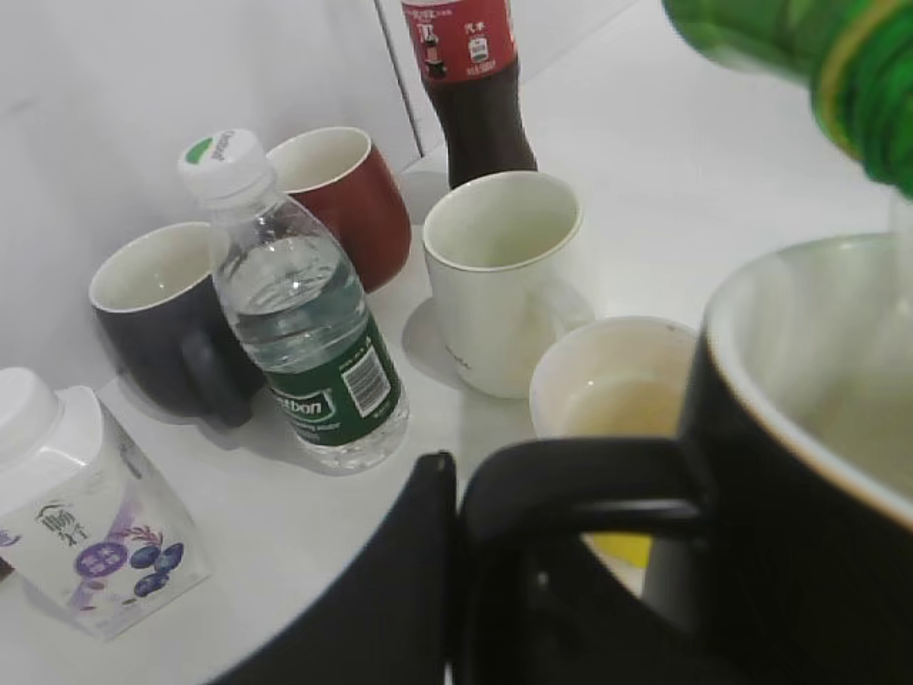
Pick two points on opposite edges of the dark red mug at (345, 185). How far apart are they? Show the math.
True size ≈ 11.0 cm
Opposite edges: (302, 133), (406, 260)
Apparent size = √((406 - 302)² + (260 - 133)²) = 164 px
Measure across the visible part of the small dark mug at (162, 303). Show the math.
True size ≈ 11.1 cm
Opposite edges: (140, 238), (203, 420)
Apparent size = √((203 - 140)² + (420 - 238)²) = 193 px
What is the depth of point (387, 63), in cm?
53.3
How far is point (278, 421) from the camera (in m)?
0.391
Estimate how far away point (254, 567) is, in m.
0.325
